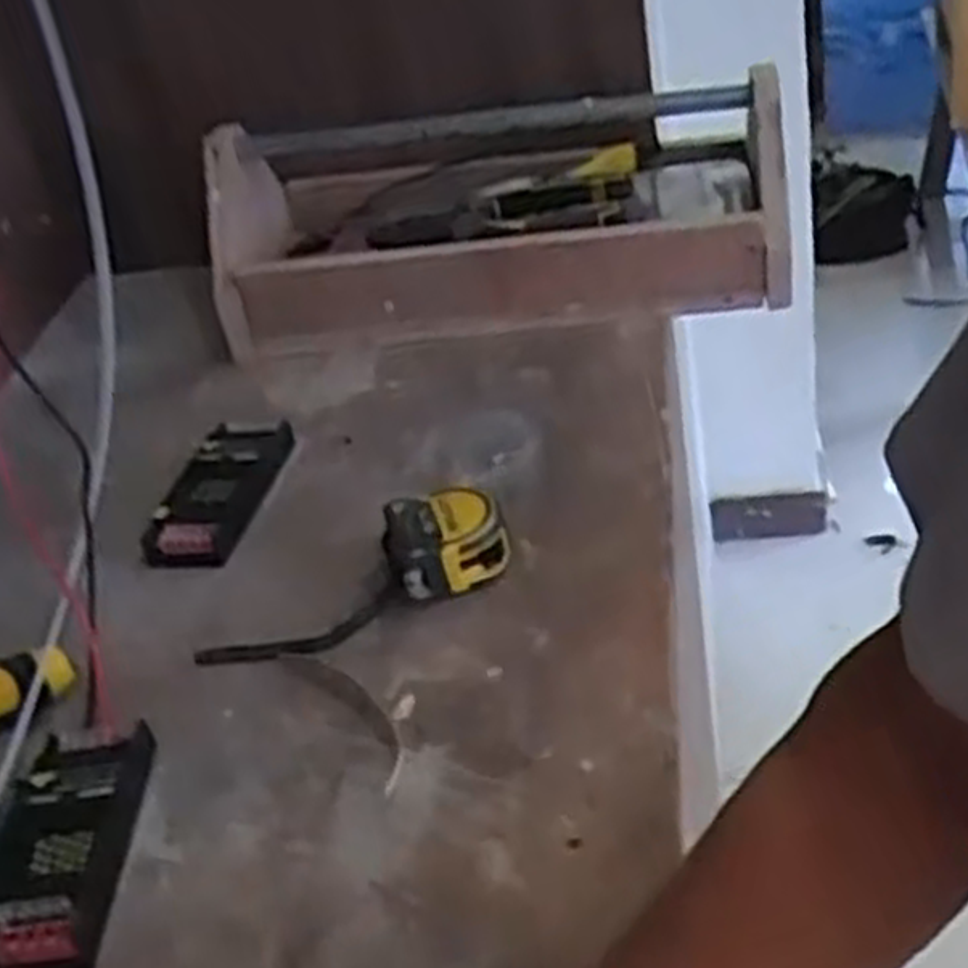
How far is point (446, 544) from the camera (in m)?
0.749
